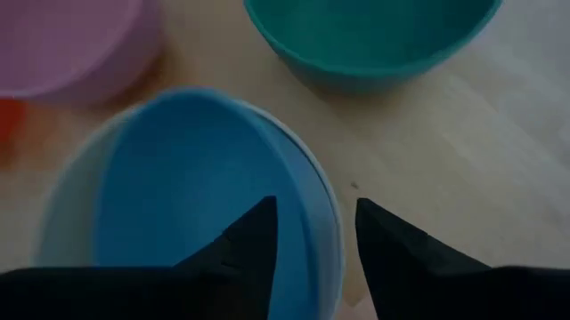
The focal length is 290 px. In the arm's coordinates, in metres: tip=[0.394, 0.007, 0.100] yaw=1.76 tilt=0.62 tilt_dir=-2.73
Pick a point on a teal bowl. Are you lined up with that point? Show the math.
Teal bowl: at (354, 44)
Where the gripper would land if lowered straight down: (323, 220)
Gap right in the picture ≈ 0.027 m
Gap up in the picture ≈ 0.131 m
Picture right, in the arm's axes = (cos(yaw), sin(yaw)) = (cos(1.76), sin(1.76)) = (-0.188, 0.982)
Picture up, in the arm's axes = (-sin(yaw), cos(yaw)) = (-0.982, -0.188)
Move = gap right * picture right + gap up * picture up = 0.027 * (-0.188, 0.982) + 0.131 * (-0.982, -0.188) = (-0.134, 0.002) m
New position = tip + move = (0.394, 0.007) + (-0.134, 0.002) = (0.260, 0.009) m
Length of the move = sqrt((-0.134)^2 + 0.002^2) = 0.134 m
Lined up (within 0.02 m)? 0.134 >= 0.02, so no
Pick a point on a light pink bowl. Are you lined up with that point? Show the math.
Light pink bowl: at (80, 44)
Where the gripper would land if lowered straight down: (323, 220)
Gap right in the picture ≈ -0.212 m
Gap up in the picture ≈ 0.153 m
Picture right, in the arm's axes = (cos(yaw), sin(yaw)) = (cos(1.76), sin(1.76)) = (-0.188, 0.982)
Picture up, in the arm's axes = (-sin(yaw), cos(yaw)) = (-0.982, -0.188)
Move = gap right * picture right + gap up * picture up = -0.212 * (-0.188, 0.982) + 0.153 * (-0.982, -0.188) = (-0.110, -0.237) m
New position = tip + move = (0.394, 0.007) + (-0.110, -0.237) = (0.284, -0.230) m
Length of the move = sqrt((-0.110)^2 + (-0.237)^2) = 0.261 m
Lined up (within 0.02 m)? 0.261 >= 0.02, so no
